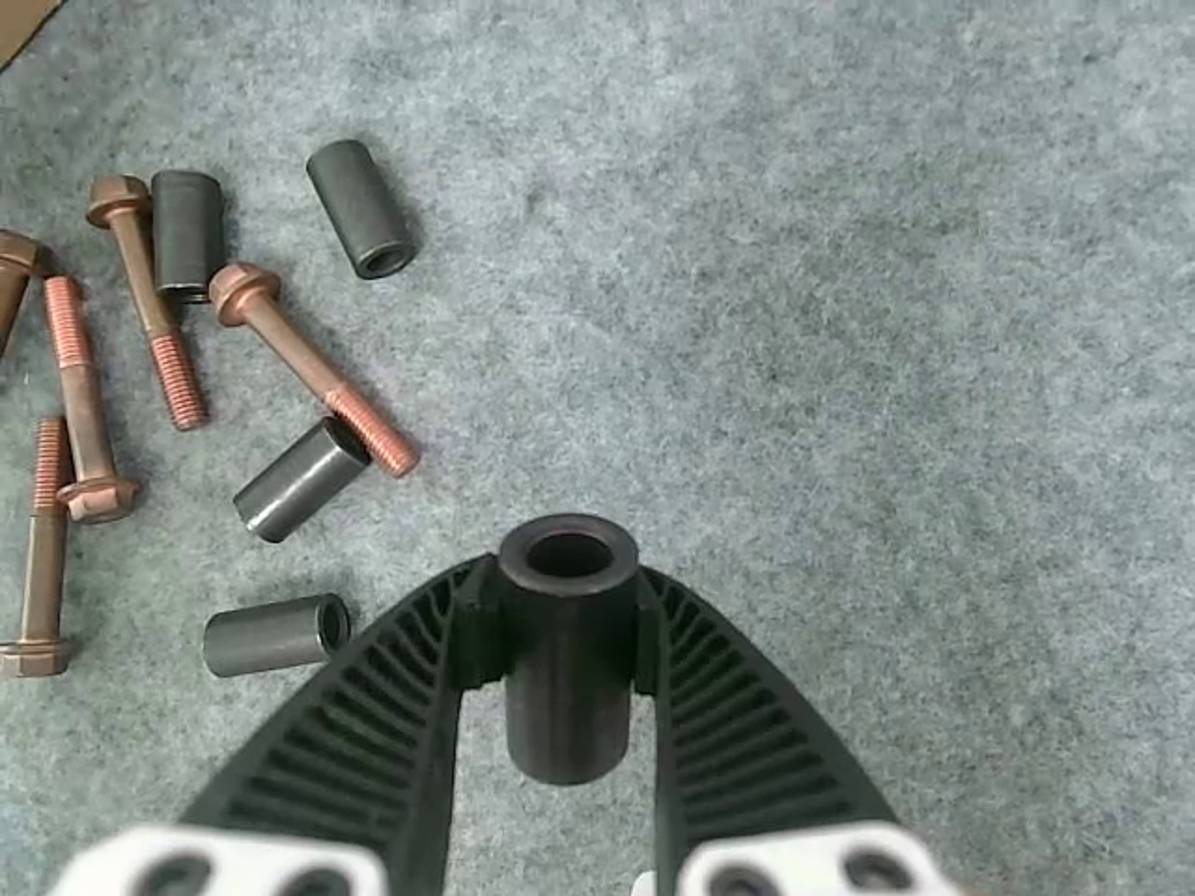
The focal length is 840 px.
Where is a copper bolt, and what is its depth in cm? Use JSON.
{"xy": [243, 290], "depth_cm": 23.3}
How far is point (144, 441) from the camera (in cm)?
25.1
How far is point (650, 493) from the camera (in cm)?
22.7
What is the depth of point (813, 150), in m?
0.226
